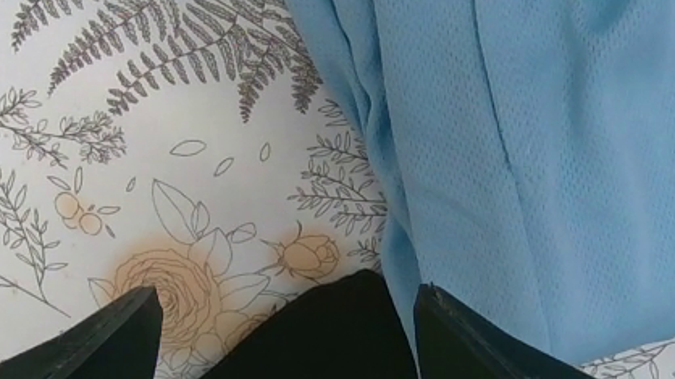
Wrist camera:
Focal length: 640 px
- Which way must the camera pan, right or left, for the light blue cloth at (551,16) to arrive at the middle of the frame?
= right
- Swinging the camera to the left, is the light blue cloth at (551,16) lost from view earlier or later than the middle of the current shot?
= earlier
